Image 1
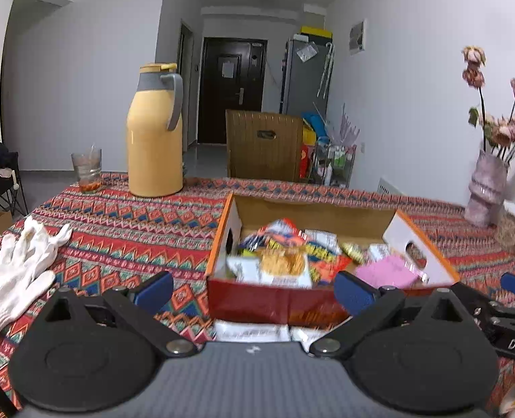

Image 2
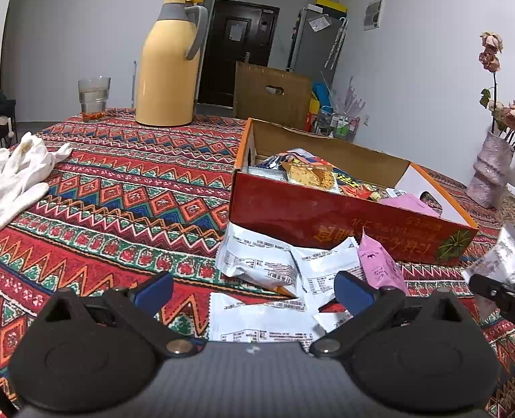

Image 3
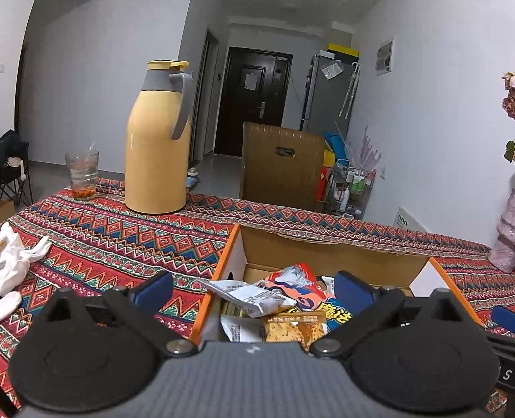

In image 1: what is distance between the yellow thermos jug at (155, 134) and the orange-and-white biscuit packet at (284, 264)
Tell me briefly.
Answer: About 40.1 centimetres.
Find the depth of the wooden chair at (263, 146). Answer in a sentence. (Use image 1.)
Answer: The camera is 117.5 centimetres from the wooden chair at (263, 146).
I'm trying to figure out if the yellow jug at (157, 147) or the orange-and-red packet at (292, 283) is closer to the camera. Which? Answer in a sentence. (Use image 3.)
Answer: That's the orange-and-red packet.
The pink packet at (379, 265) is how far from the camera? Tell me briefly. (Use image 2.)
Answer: Approximately 18.6 centimetres.
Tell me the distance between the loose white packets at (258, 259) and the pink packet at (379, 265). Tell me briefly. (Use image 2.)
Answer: approx 10.3 centimetres
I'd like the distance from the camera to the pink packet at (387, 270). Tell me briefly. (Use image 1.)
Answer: Depth: 29.4 centimetres.
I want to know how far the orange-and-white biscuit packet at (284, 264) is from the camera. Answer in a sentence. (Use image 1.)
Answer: That's 28.1 centimetres.
